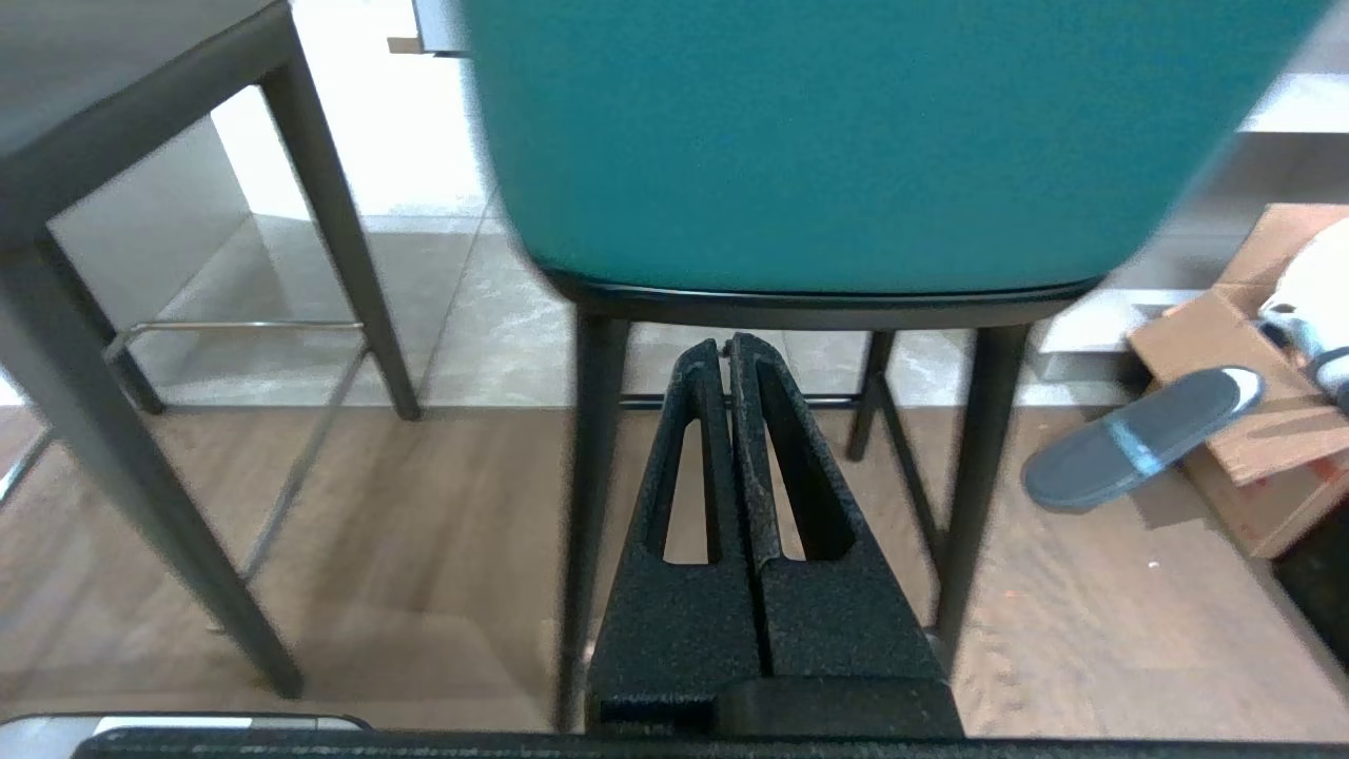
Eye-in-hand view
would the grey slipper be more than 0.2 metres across Nope
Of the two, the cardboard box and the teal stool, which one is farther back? The cardboard box
